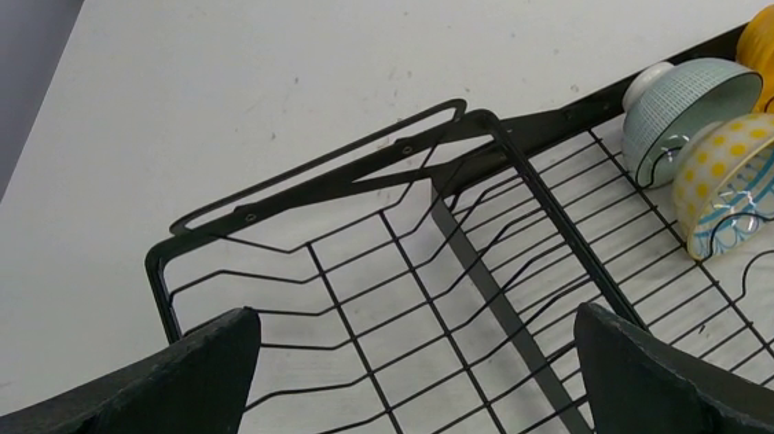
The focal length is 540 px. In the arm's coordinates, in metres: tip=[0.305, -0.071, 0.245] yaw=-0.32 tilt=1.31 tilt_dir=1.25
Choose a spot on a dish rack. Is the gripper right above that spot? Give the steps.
Dish rack: at (417, 267)
Where the gripper would land: (424, 417)
Offset right in the picture ~ -0.008 m
Offset up in the picture ~ 0.106 m
Picture right, in the arm's axes = (cos(yaw), sin(yaw)) = (cos(-0.32), sin(-0.32)) = (0.949, -0.315)
Picture up, in the arm's axes = (-sin(yaw), cos(yaw)) = (0.315, 0.949)
Move = offset right * picture right + offset up * picture up = -0.008 * (0.949, -0.315) + 0.106 * (0.315, 0.949) = (0.026, 0.103) m
Target = tip + move = (0.305, -0.071) + (0.026, 0.103) = (0.331, 0.032) m
Length of the move = sqrt(0.026**2 + 0.103**2) = 0.106 m
Lined up (within 0.02 m)? 0.106 >= 0.02, so no
